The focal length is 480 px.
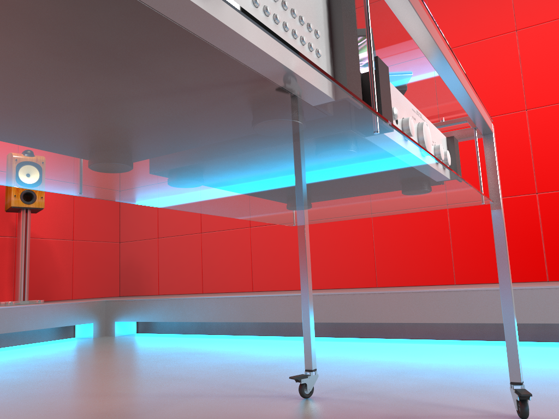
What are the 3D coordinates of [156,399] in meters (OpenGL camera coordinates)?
(-0.36, -0.55, -1.42)

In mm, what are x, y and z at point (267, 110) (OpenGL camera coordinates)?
(-11, 88, -432)

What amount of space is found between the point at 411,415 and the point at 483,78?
246 centimetres

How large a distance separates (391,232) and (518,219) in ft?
2.50

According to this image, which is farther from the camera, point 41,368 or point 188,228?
point 188,228

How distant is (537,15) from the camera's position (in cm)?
286

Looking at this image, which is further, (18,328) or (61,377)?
(18,328)

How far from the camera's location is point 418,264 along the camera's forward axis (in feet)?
10.1

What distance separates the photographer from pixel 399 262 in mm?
3148

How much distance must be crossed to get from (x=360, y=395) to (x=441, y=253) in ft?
6.13

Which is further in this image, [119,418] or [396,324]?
[396,324]

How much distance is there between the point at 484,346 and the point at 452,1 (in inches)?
87.3

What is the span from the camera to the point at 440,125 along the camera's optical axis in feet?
3.77

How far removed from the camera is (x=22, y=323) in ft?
9.48

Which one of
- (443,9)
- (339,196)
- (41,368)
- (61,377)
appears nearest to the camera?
(339,196)

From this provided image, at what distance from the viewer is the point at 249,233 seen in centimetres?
379

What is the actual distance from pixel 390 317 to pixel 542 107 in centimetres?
156

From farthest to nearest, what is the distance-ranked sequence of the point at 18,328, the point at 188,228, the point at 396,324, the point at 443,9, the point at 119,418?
the point at 188,228
the point at 443,9
the point at 18,328
the point at 396,324
the point at 119,418

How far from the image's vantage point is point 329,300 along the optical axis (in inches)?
98.8

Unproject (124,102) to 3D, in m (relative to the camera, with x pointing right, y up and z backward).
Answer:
(-0.13, 0.09, -0.40)

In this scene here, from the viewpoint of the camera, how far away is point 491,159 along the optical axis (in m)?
1.16

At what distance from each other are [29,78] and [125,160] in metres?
0.23

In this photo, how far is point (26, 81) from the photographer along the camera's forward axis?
349 millimetres
